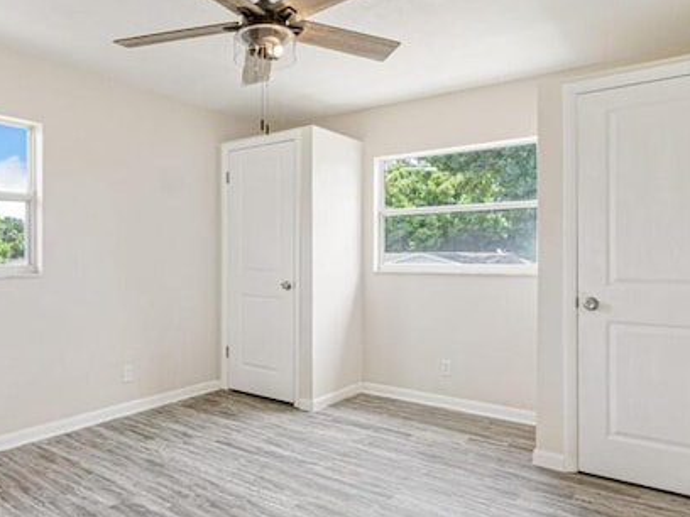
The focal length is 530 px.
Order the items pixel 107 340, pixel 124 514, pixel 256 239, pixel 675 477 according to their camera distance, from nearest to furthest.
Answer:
pixel 124 514 → pixel 675 477 → pixel 107 340 → pixel 256 239

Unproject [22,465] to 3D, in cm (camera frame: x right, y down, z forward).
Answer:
(-185, 119, 282)

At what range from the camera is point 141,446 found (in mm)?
3177

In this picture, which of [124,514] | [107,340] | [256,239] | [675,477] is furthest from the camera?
[256,239]

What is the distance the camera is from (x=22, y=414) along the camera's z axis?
3.16m

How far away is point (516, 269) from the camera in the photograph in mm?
4059

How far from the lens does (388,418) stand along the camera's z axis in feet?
13.0

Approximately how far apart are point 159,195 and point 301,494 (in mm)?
2579

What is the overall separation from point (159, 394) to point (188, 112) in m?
2.35

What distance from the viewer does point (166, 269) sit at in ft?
13.7

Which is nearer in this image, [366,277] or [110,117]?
[110,117]

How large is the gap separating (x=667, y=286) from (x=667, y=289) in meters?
0.02

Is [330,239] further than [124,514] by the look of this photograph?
Yes

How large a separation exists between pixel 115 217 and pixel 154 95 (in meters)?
1.05

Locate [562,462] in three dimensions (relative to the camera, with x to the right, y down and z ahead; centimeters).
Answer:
(120, 115, 308)

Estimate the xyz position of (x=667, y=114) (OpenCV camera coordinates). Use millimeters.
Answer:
(1592, -719, 2854)

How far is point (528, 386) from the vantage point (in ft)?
13.0

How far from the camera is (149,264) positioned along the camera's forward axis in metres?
4.02

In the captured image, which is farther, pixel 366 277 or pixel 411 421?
pixel 366 277

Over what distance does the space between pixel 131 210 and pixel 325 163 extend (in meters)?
1.57

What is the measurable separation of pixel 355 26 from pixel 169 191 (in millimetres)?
2047

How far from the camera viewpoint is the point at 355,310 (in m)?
4.66

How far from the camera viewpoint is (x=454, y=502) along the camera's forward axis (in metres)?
2.63
